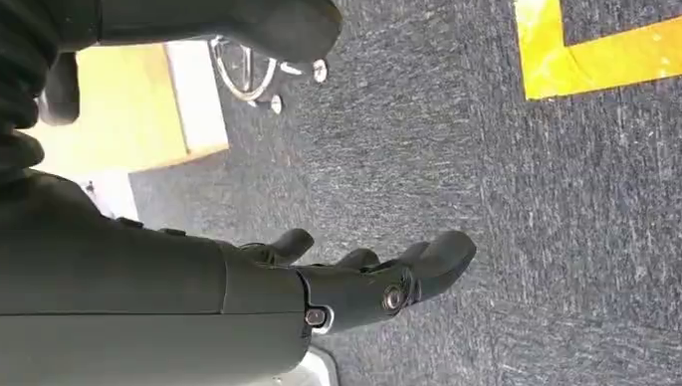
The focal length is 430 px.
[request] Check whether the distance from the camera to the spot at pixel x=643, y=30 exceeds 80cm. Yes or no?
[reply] No
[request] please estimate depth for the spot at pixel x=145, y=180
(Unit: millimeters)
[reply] 2140mm
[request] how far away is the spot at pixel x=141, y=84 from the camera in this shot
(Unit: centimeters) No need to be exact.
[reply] 137cm
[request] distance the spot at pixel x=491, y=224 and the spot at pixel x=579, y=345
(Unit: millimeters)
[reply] 217mm
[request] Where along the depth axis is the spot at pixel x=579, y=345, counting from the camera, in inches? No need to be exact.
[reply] 24in
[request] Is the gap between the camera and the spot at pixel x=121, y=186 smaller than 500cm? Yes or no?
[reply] Yes
